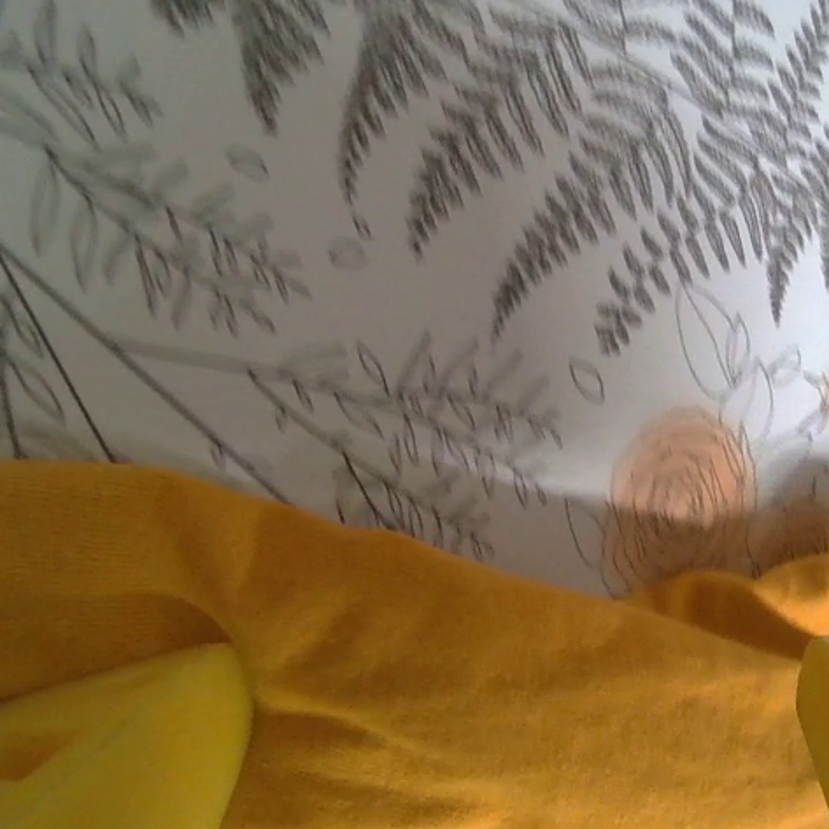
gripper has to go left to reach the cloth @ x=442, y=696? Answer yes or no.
yes
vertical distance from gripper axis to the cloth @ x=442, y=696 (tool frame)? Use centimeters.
In the wrist camera image, the vertical offset of the cloth @ x=442, y=696 from the gripper's pointing line is 1.0 cm down.
